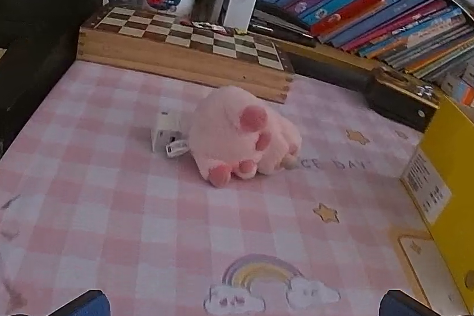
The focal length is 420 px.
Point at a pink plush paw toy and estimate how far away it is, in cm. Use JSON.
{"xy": [244, 141], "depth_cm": 34.8}
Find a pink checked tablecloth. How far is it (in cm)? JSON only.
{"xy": [146, 225], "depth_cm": 30.6}
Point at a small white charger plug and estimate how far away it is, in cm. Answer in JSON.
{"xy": [167, 136], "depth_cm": 37.6}
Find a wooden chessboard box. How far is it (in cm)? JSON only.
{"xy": [185, 51], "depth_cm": 50.1}
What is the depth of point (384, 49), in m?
0.745
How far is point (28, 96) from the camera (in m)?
0.389
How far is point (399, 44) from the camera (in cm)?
74.0
